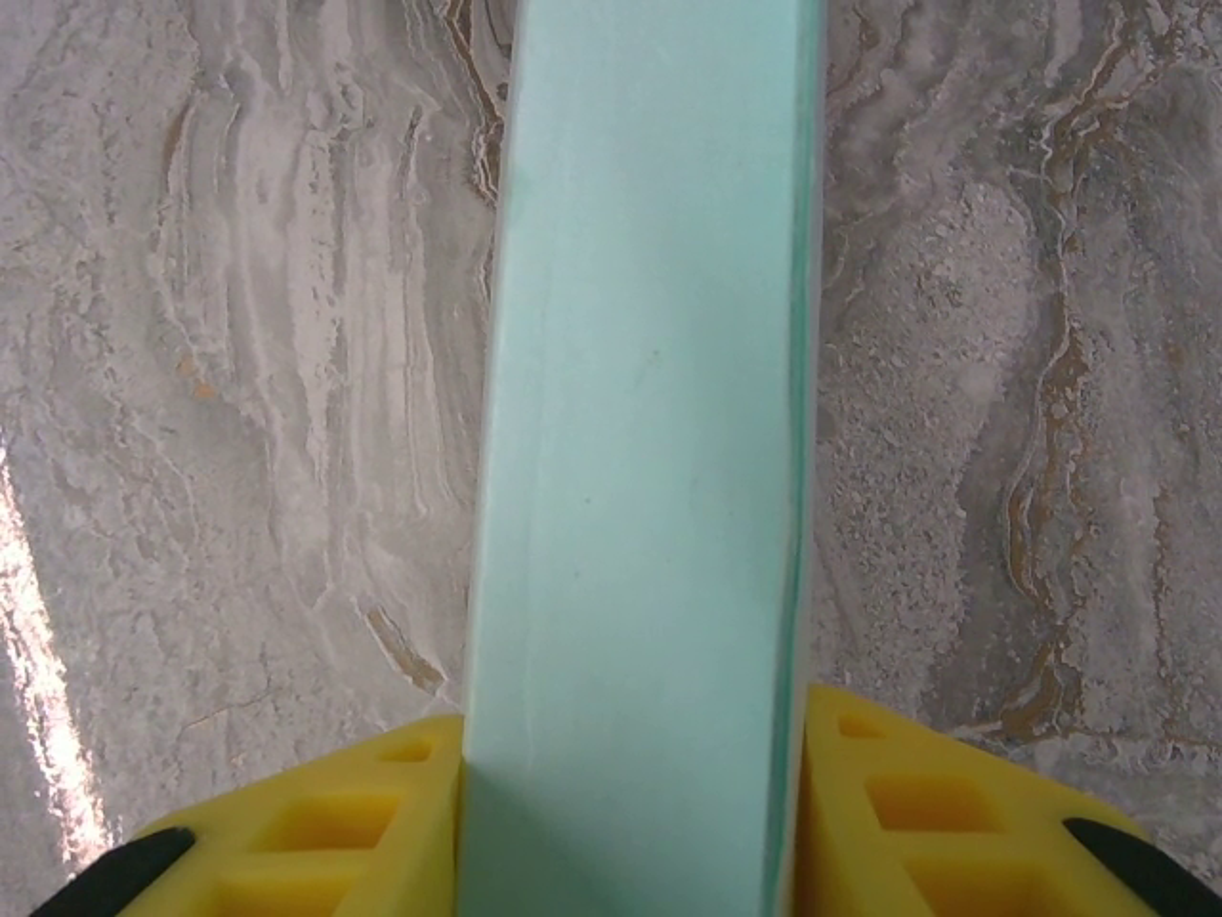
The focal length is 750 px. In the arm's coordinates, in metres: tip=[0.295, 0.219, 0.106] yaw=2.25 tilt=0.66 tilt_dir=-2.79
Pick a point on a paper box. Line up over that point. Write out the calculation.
Paper box: at (638, 384)
Where the gripper would land: (622, 741)
Gap right in the picture: about -0.001 m
Gap up in the picture: about 0.042 m
Picture right, in the arm's axes = (cos(yaw), sin(yaw)) = (cos(2.25), sin(2.25)) = (-0.628, 0.778)
Picture up, in the arm's axes = (-sin(yaw), cos(yaw)) = (-0.778, -0.628)
Move = gap right * picture right + gap up * picture up = -0.001 * (-0.628, 0.778) + 0.042 * (-0.778, -0.628) = (-0.032, -0.027) m
Goal = tip + move = (0.295, 0.219) + (-0.032, -0.027) = (0.263, 0.192) m
Length of the move = sqrt((-0.032)^2 + (-0.027)^2) = 0.042 m
Lined up before moving (within 0.02 m)? 0.042 >= 0.02, so no
